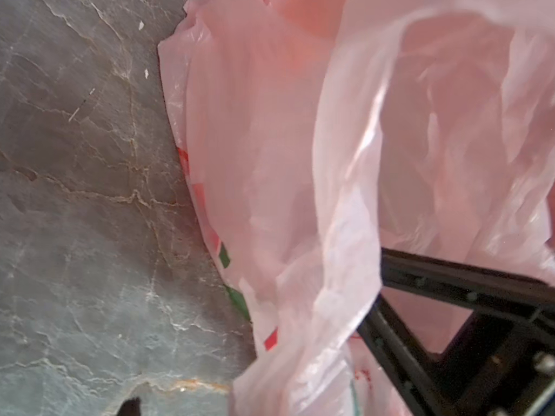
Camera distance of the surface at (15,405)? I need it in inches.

5.2 inches from the camera.

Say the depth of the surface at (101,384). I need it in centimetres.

I'd estimate 16.4 centimetres.

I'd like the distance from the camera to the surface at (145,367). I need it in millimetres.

Maybe 185 millimetres.

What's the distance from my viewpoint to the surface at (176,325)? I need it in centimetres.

20.4 centimetres, roughly.

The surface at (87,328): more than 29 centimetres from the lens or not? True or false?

False

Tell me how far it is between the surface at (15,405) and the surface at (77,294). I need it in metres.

About 0.050 metres, straight-line.

